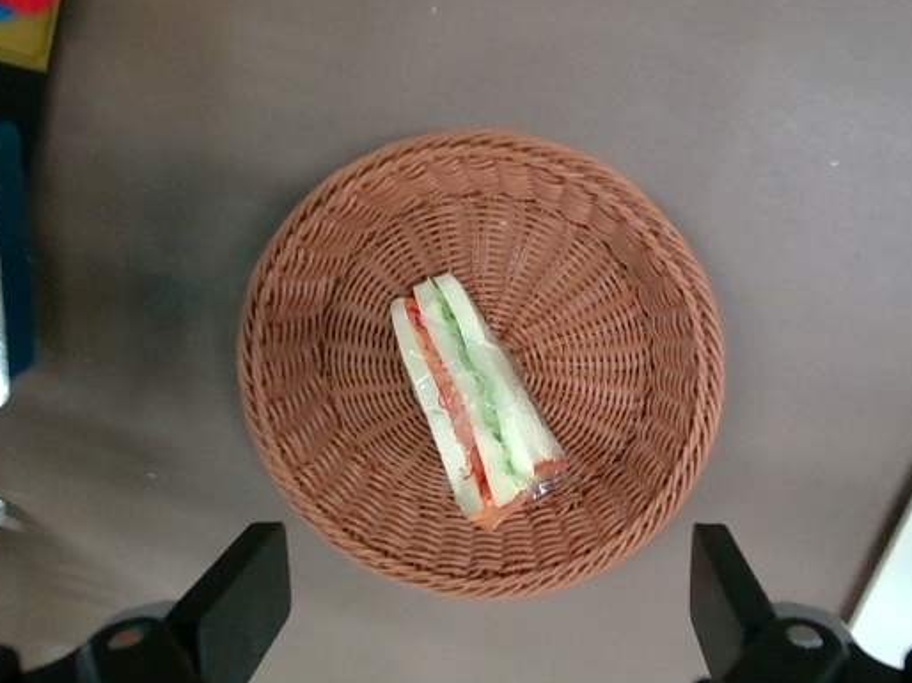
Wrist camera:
Tell me whether the round reddish-brown wicker basket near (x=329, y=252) is left or right of the end effector.
left

How far is the sandwich displaced sideways from the gripper fingers?
1.1in left

Along the gripper's forward direction, how far do the fingertips have left to the round reddish-brown wicker basket?
10.7in

Along the approach direction, how far must the gripper still advance to reach the sandwich?
8.1in

